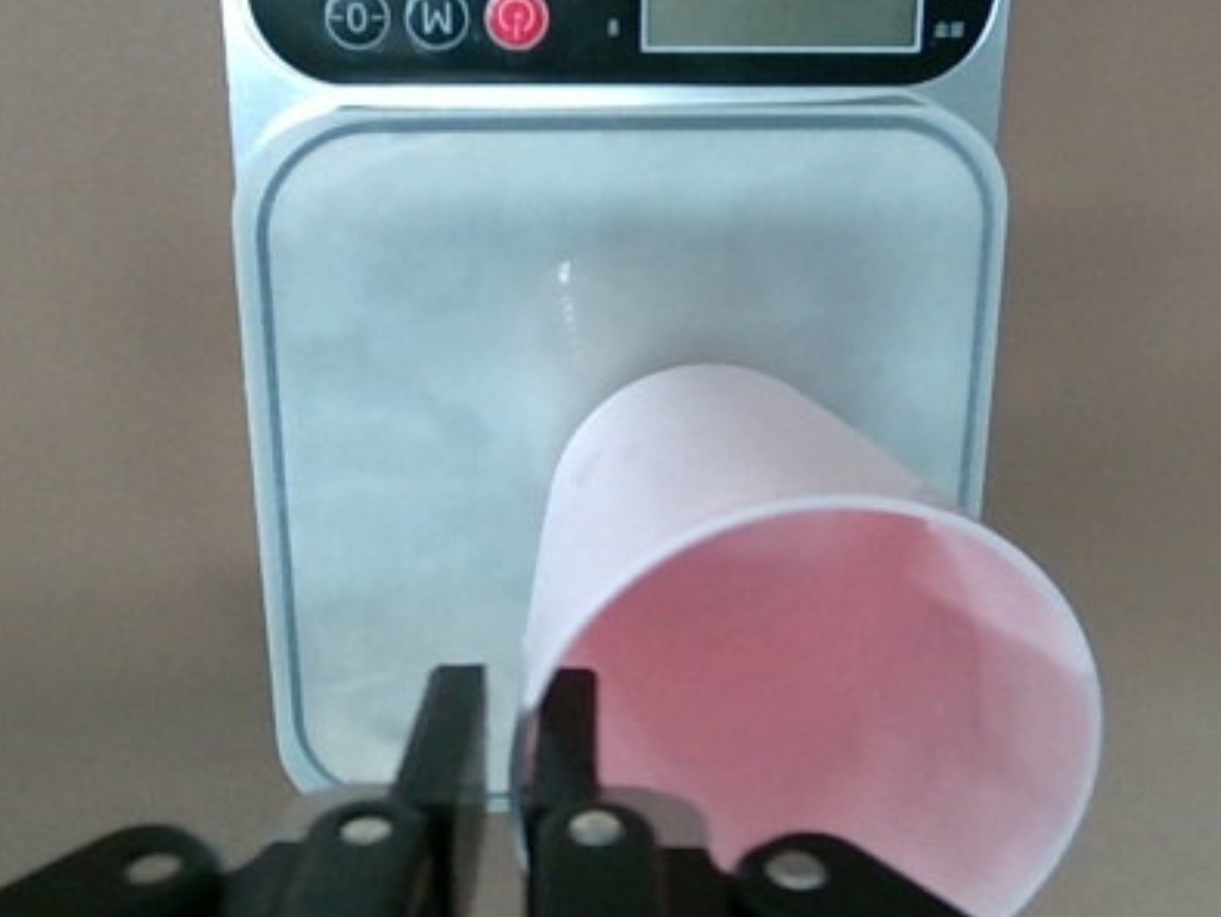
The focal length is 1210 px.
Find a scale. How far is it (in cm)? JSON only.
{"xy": [615, 88], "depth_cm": 23.0}
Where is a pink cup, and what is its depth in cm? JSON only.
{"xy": [819, 649], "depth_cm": 22.2}
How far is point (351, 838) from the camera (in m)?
0.116
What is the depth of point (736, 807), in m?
0.194
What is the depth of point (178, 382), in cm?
25.4
